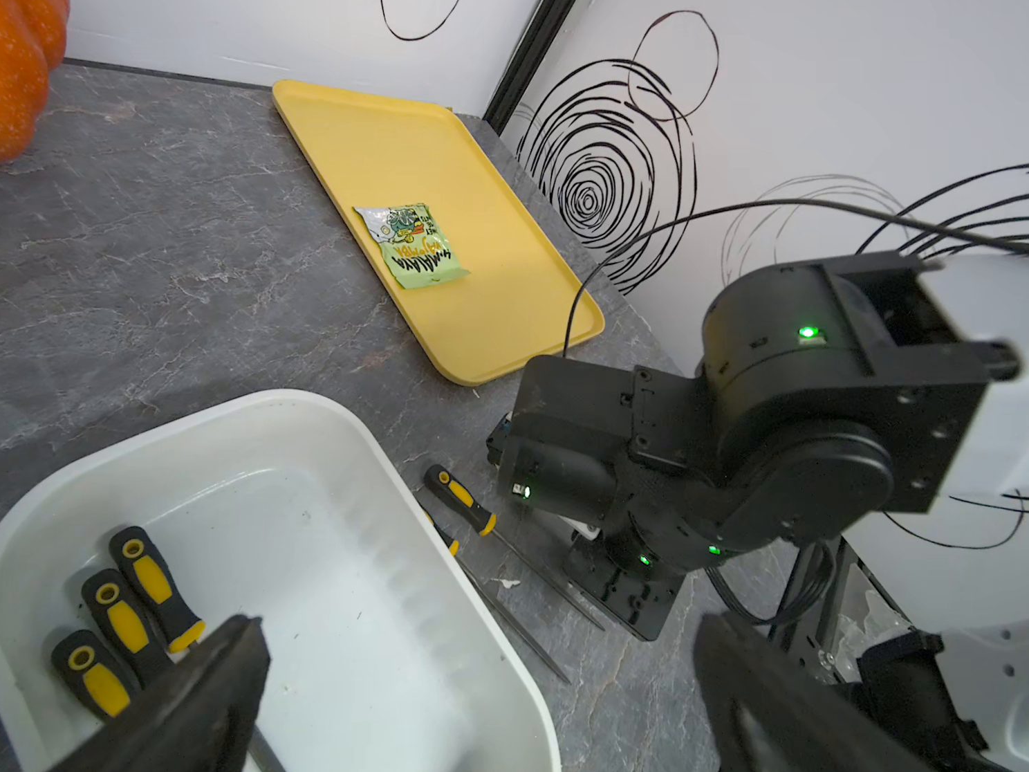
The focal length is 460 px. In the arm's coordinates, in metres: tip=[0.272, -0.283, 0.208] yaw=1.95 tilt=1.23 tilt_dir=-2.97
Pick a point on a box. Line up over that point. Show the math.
Box: pixel (332, 615)
Going straight down, the gripper lands at: (278, 724)
Error right in the picture ~ 0.017 m
Error up in the picture ~ 0.047 m
Picture right, in the arm's axes = (cos(yaw), sin(yaw)) = (cos(1.95), sin(1.95)) = (-0.370, 0.929)
Picture up, in the arm's axes = (-sin(yaw), cos(yaw)) = (-0.929, -0.370)
Move = error right * picture right + error up * picture up = 0.017 * (-0.370, 0.929) + 0.047 * (-0.929, -0.370) = (-0.050, -0.002) m
Goal = tip + move = (0.272, -0.283) + (-0.050, -0.002) = (0.222, -0.285) m
Length of the move = sqrt((-0.050)**2 + (-0.002)**2) = 0.050 m
Already lined up (within 0.02 m)? 0.050 >= 0.02, so no
